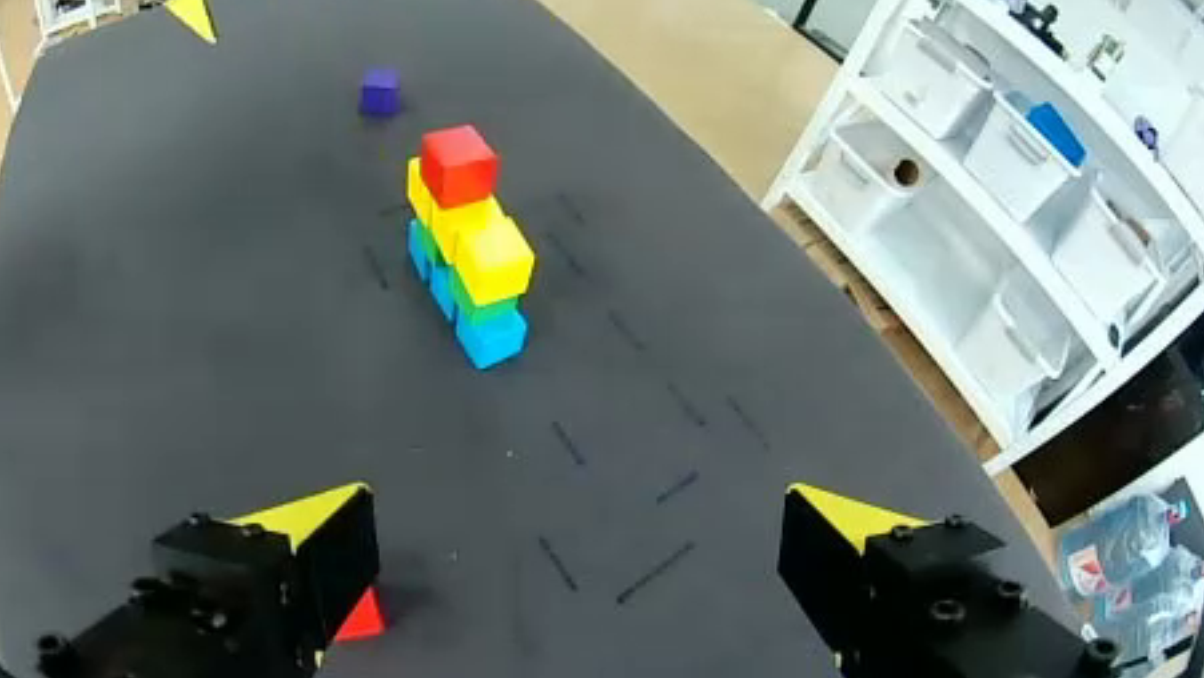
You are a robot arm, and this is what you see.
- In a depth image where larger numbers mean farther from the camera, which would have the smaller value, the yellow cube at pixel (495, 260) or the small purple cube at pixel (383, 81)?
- the yellow cube
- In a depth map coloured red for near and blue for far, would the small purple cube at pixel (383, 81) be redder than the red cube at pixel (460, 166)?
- no
